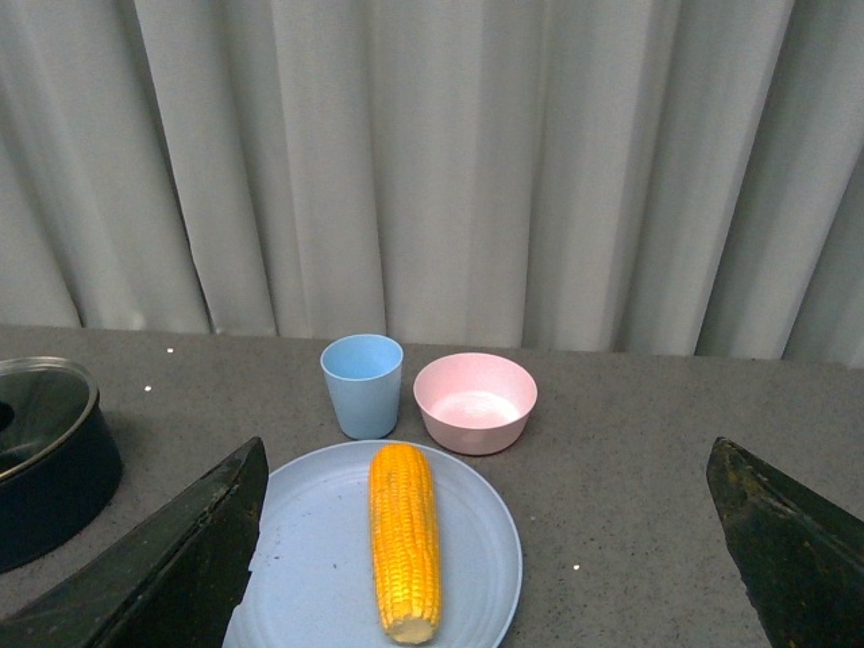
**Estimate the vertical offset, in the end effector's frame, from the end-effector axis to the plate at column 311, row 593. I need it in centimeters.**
The up/down offset of the plate at column 311, row 593 from the tool axis, in the gripper frame, is 28.9 cm down.

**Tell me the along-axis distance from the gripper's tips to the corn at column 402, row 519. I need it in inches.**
About 7.5 in along the axis.

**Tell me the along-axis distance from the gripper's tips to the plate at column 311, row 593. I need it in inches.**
About 6.4 in along the axis.

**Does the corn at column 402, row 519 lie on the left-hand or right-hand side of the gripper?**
My answer: left.

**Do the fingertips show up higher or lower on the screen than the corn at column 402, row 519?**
In the picture, the fingertips appear higher than the corn at column 402, row 519.

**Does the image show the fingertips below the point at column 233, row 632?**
No.

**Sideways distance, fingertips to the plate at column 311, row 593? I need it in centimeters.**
9.7 cm left to line up with the plate at column 311, row 593.

